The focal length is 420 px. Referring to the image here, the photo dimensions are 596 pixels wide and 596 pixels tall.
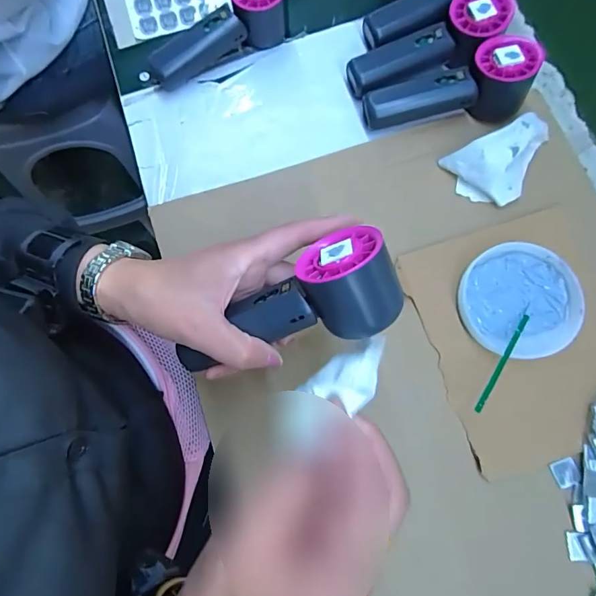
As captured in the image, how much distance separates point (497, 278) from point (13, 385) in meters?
0.38

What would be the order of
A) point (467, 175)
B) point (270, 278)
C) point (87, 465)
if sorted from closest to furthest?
1. point (87, 465)
2. point (270, 278)
3. point (467, 175)

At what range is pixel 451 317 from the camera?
388 millimetres

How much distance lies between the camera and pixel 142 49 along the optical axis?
1.526 ft

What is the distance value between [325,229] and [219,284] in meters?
0.08

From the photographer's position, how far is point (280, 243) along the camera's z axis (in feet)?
0.93

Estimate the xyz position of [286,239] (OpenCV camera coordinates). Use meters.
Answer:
(-0.008, -0.039, 0.284)

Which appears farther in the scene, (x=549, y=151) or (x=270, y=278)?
(x=549, y=151)

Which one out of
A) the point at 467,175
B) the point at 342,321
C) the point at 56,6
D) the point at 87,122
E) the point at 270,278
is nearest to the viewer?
the point at 342,321

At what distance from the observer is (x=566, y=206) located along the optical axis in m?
0.41

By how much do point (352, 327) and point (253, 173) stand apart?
0.733ft

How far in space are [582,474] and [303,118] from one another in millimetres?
411

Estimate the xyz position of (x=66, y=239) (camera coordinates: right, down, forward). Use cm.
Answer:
(-16.4, -4.1, 29.3)

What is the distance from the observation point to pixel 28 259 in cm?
28.7

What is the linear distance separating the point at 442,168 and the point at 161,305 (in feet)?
1.01

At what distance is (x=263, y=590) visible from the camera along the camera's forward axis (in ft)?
0.61

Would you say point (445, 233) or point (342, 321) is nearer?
point (342, 321)

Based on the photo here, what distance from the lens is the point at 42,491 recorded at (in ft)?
0.63

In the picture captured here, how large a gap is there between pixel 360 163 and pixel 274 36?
0.18 meters

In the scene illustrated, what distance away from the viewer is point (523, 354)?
372 mm

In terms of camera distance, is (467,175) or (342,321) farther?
(467,175)

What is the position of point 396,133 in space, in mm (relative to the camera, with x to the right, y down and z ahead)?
(99, -166, 434)

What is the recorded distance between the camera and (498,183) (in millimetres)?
407
